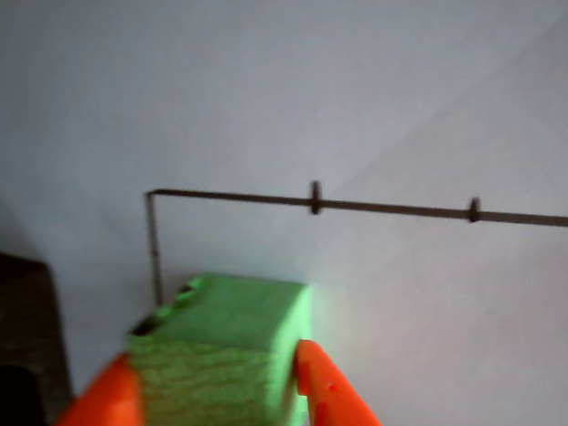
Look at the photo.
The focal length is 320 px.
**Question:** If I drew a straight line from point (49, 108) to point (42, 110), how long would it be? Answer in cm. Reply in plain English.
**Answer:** distance from point (49, 108) to point (42, 110) is roughly 0.4 cm

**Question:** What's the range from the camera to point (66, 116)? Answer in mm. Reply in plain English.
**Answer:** Point (66, 116) sits 117 mm from the camera.

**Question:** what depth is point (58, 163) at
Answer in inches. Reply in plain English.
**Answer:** The camera sees point (58, 163) at a depth of 4.9 in.

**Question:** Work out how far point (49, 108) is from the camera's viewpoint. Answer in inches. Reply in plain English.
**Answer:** Point (49, 108) has a depth from the camera of 4.7 in.

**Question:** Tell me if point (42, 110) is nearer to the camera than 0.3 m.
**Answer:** yes

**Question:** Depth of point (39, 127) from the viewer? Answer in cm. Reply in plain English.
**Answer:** The camera sees point (39, 127) at a depth of 12.2 cm.

